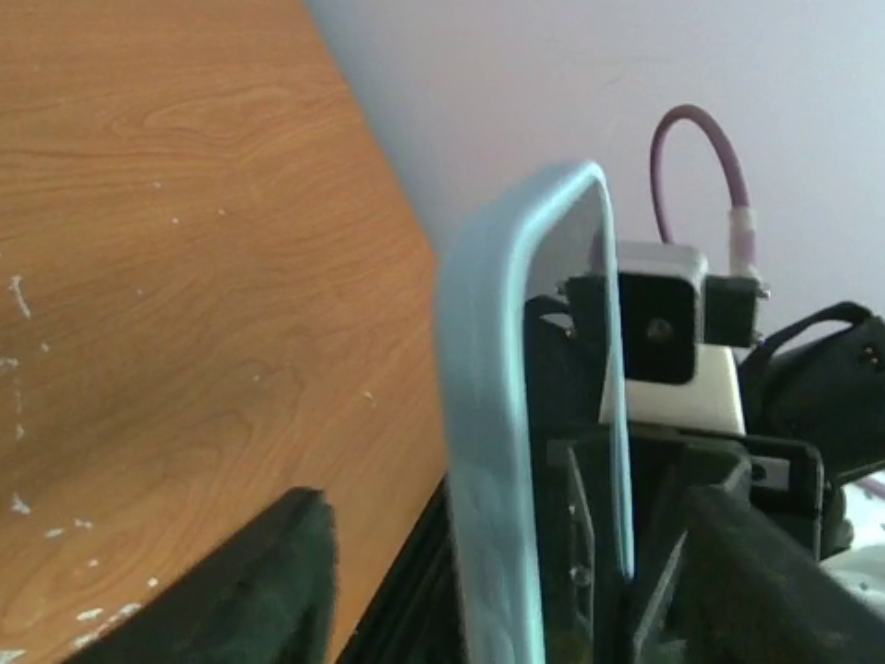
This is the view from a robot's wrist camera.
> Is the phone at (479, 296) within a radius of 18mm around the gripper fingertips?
No
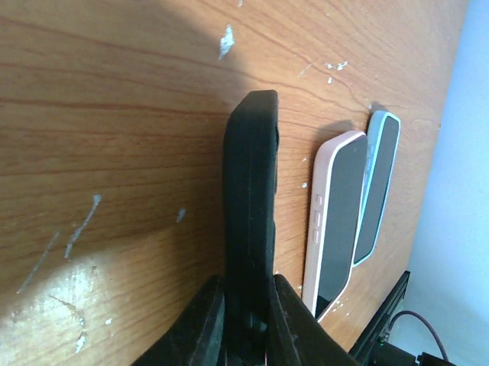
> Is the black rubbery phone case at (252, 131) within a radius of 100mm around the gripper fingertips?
Yes
